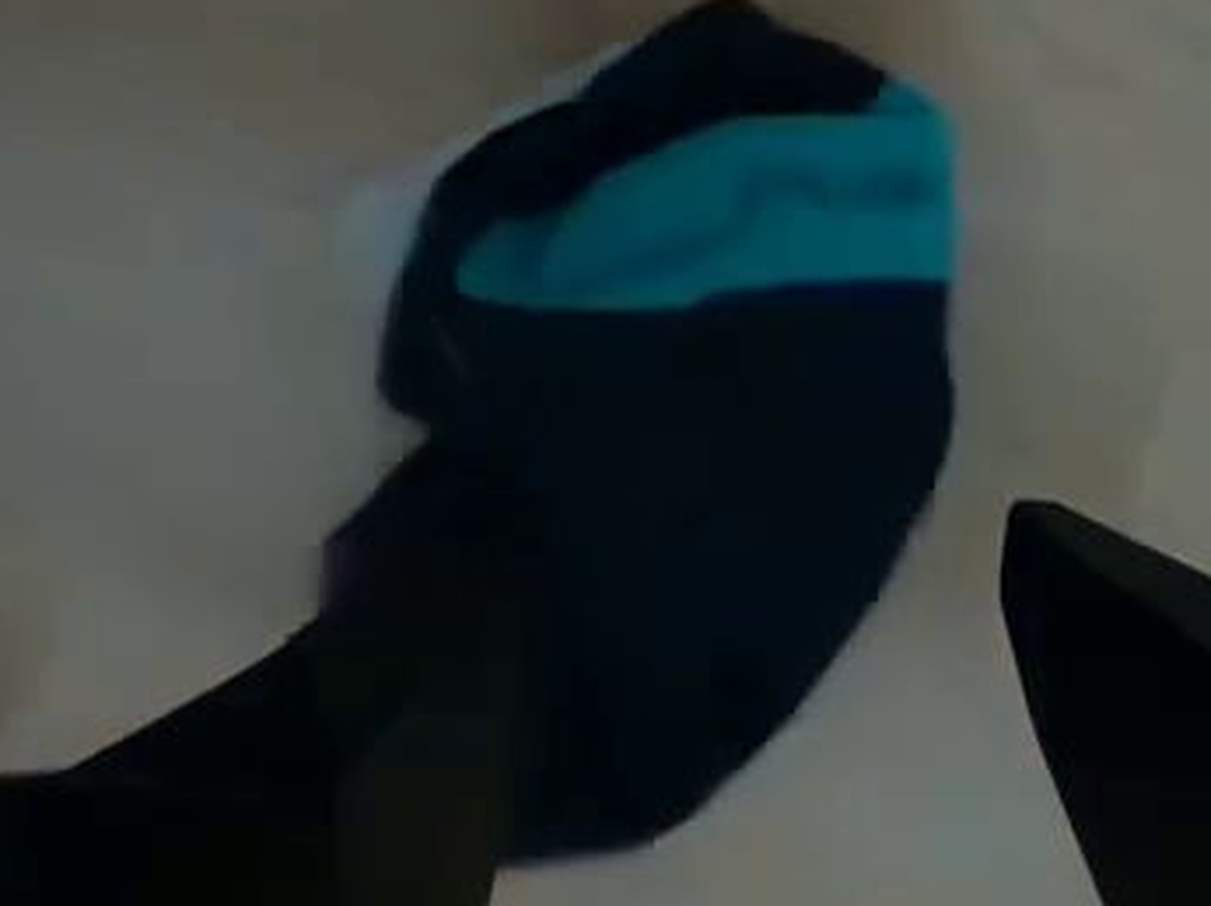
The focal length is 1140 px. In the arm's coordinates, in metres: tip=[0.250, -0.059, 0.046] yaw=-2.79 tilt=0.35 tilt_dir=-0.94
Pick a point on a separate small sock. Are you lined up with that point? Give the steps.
Separate small sock: pixel (673, 372)
Going straight down, the gripper lands at: (774, 489)
Error right in the picture ~ -0.013 m
Error up in the picture ~ 0.014 m
Picture right, in the arm's axes = (cos(yaw), sin(yaw)) = (cos(-2.79), sin(-2.79)) = (-0.939, -0.344)
Picture up, in the arm's axes = (-sin(yaw), cos(yaw)) = (0.344, -0.939)
Move = error right * picture right + error up * picture up = -0.013 * (-0.939, -0.344) + 0.014 * (0.344, -0.939) = (0.017, -0.009) m
New position = tip + move = (0.250, -0.059) + (0.017, -0.009) = (0.267, -0.068) m
Distance to move = sqrt(0.017**2 + (-0.009)**2) = 0.019 m
Lined up (within 0.02 m)? 0.019 < 0.02, so yes
